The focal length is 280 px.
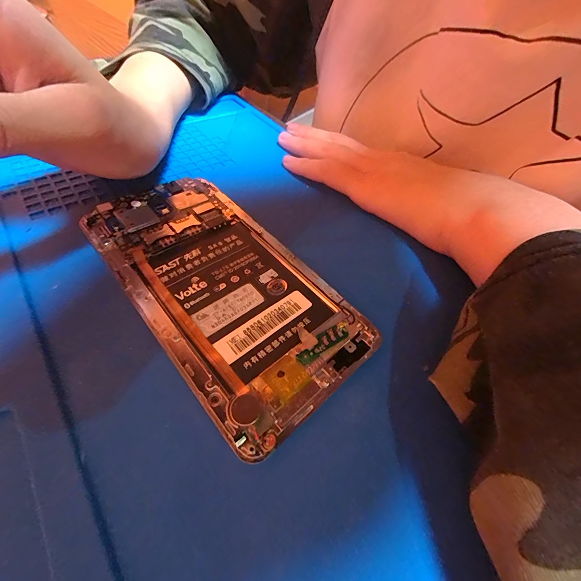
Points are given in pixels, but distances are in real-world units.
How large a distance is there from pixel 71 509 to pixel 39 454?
20mm

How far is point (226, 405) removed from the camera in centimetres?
9.3

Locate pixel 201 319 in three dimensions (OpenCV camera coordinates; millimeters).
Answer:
(-35, 12, 114)

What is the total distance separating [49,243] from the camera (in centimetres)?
13.6

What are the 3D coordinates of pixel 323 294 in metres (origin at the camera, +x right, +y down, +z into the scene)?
(0.015, 0.002, 0.127)

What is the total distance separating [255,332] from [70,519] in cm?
7.4

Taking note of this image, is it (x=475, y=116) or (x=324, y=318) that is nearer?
(x=324, y=318)

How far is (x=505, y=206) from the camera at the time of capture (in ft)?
0.411

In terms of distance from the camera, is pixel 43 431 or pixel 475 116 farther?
pixel 475 116

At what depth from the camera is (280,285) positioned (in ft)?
0.422

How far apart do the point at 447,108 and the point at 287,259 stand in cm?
13.7

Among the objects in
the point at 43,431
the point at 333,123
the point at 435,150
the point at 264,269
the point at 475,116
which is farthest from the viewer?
the point at 333,123

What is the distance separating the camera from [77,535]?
7.5 centimetres

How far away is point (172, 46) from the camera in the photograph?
19.9 centimetres

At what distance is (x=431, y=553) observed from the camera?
81 mm

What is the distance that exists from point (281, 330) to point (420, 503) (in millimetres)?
71

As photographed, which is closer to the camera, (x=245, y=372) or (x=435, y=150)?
(x=245, y=372)

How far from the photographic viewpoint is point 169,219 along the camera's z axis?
0.141 metres

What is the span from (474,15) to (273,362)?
18.1 centimetres

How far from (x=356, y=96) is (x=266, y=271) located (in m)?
0.162

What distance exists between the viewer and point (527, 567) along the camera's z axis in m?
0.061

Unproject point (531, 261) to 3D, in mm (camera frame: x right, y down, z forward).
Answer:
(85, -10, 100)

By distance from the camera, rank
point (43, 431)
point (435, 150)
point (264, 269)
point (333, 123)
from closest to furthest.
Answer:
1. point (43, 431)
2. point (264, 269)
3. point (435, 150)
4. point (333, 123)
